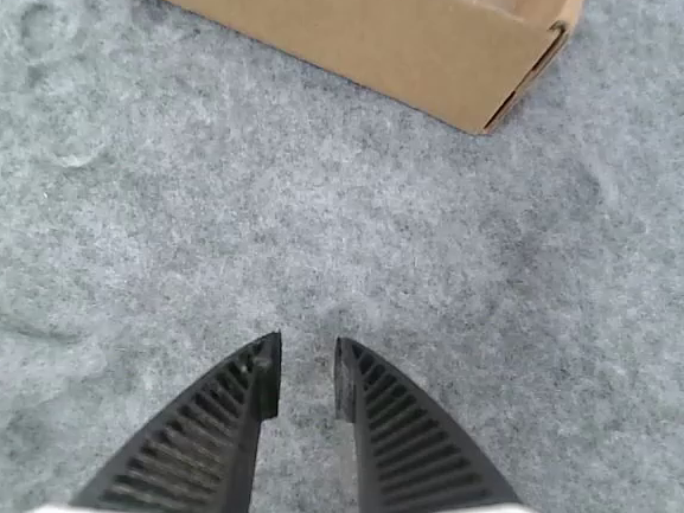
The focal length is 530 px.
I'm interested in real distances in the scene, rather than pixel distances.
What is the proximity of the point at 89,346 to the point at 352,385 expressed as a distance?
0.076 m

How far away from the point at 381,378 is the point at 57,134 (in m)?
0.122

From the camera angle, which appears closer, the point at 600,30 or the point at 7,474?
the point at 7,474

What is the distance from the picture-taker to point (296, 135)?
0.173 metres

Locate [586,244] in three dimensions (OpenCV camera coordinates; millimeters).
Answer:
(80, -4, 175)

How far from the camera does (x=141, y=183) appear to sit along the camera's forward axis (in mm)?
162

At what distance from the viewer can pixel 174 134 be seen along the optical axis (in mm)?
168

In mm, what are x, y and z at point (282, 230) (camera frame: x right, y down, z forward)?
(-18, -8, 163)

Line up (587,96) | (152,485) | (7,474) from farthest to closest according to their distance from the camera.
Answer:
(587,96) → (7,474) → (152,485)

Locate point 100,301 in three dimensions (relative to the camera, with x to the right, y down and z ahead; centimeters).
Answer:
(-6.8, 1.3, 15.0)

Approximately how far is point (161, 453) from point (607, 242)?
15.1 cm

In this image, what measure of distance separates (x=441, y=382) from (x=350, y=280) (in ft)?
0.132

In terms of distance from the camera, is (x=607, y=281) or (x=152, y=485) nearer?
(x=152, y=485)

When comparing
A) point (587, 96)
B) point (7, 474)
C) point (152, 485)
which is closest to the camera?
point (152, 485)

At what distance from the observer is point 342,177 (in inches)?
6.73

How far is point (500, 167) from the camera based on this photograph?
179mm

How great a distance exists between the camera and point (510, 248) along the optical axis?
0.561ft

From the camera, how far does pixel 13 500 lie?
13.4cm

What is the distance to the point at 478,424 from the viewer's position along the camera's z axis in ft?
0.506

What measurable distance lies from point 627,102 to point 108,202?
0.588ft

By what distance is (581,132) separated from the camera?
18.7cm

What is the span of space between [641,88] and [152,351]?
19.0 centimetres
